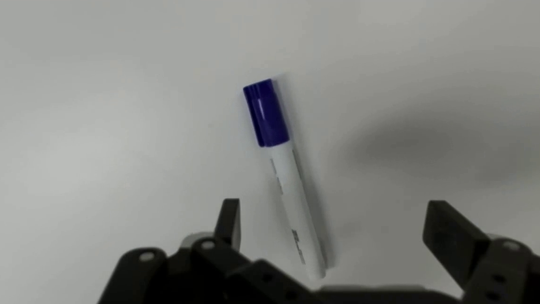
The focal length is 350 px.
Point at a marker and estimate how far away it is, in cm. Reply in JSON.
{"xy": [271, 132], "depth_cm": 20.2}
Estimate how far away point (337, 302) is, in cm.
8.9
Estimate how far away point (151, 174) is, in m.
0.237
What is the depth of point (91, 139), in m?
0.236
